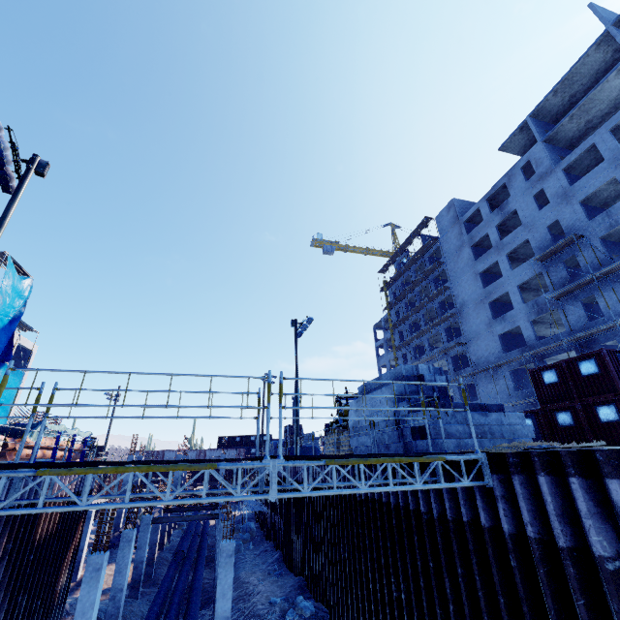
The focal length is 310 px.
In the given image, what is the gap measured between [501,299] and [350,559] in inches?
1358

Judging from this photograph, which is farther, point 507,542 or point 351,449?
point 351,449

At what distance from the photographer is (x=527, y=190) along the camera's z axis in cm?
3234

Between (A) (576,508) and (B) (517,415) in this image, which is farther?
(B) (517,415)

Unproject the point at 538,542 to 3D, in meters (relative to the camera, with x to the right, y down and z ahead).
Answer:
(3.55, 3.61, 4.83)

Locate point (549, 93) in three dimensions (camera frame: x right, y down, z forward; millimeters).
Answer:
(24013, -21684, 31047)

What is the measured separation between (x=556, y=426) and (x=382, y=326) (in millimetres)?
44807

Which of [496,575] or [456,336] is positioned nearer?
[496,575]

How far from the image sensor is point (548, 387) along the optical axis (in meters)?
20.5

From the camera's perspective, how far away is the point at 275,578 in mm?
17828

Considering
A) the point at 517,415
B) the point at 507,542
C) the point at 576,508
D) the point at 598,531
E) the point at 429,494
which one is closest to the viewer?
the point at 598,531

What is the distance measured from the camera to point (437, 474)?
698cm

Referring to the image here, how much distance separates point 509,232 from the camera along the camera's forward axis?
37.8m

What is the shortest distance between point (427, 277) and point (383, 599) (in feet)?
143

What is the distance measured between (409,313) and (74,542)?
148 feet

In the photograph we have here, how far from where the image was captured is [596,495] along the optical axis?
421 centimetres

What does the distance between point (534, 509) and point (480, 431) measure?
14.5 ft

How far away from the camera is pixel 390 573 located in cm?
879

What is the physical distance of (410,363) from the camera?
5012cm

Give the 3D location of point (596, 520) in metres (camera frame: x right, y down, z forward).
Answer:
(3.82, 2.81, 4.13)

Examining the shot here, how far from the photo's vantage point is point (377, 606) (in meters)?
9.23

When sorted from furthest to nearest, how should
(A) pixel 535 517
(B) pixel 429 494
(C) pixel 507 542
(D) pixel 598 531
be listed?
(B) pixel 429 494, (C) pixel 507 542, (A) pixel 535 517, (D) pixel 598 531

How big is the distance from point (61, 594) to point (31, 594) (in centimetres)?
369
